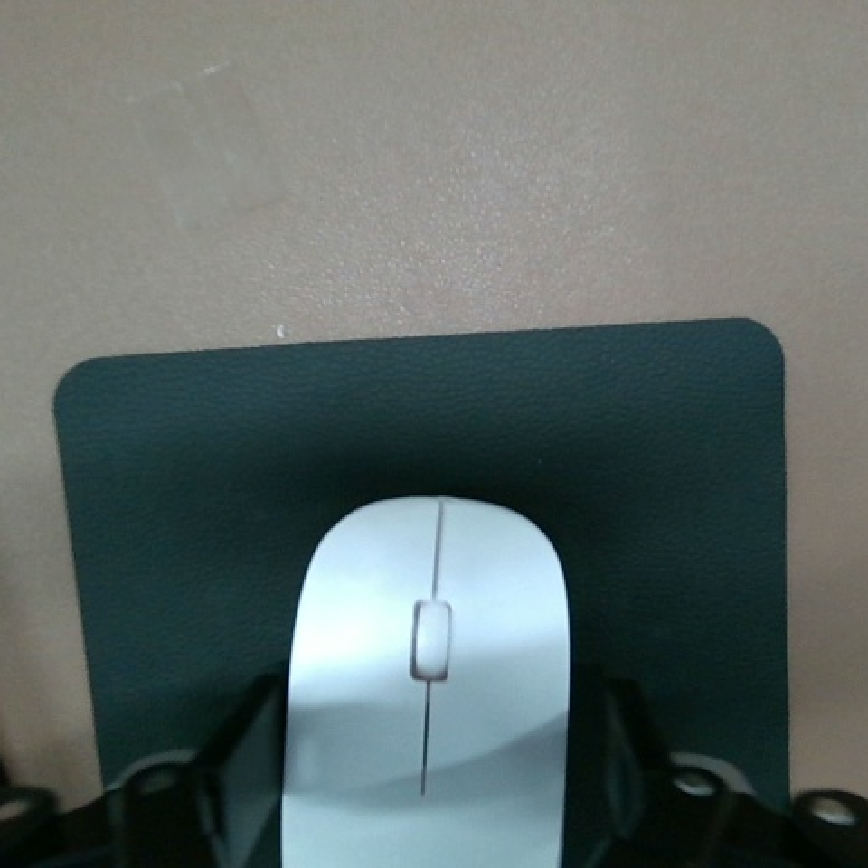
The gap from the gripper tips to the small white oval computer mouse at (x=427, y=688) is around 3 cm.
